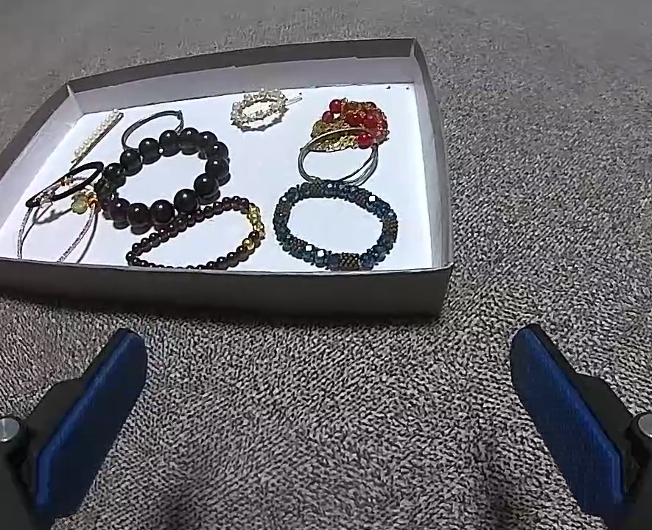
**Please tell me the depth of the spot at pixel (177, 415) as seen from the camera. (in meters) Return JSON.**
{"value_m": 0.175}

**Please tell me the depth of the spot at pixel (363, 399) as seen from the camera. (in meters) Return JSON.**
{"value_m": 0.172}

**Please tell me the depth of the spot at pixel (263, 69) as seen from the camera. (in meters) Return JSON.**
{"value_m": 0.305}

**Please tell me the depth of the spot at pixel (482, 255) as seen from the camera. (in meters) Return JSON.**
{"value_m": 0.208}

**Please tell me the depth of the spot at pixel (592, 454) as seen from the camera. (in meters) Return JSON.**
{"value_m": 0.070}

